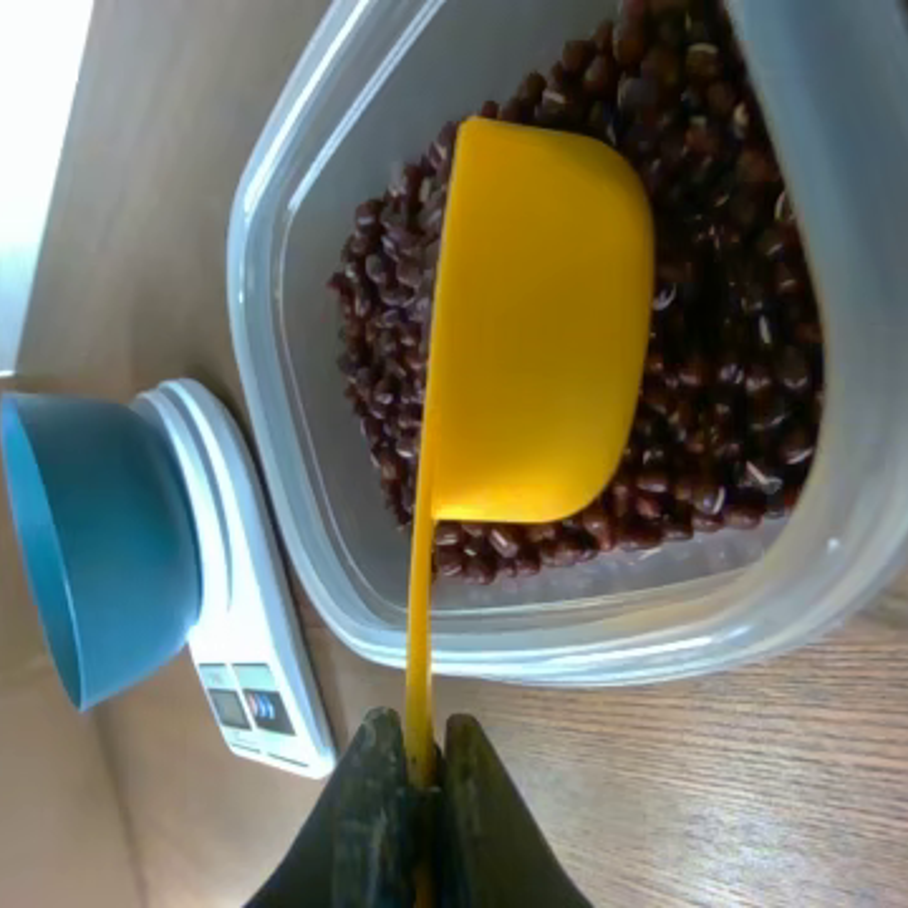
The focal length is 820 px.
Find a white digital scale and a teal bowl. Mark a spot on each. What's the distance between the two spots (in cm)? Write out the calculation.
White digital scale: pixel (248, 651), depth ≈ 42.4 cm
Teal bowl: pixel (102, 515), depth ≈ 36.8 cm
Gap in the image plane ≈ 9.2 cm
Depth gap = 42.4 − 36.8 = 5.6 cm
Total distance = √(gap in the image plane² + depth gap²) = √(9.2² + 5.6²) = 10.8 cm
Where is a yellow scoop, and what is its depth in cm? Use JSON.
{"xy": [546, 273], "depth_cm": 11.7}
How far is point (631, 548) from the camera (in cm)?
15.5
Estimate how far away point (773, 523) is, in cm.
13.1
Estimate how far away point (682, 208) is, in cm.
13.2
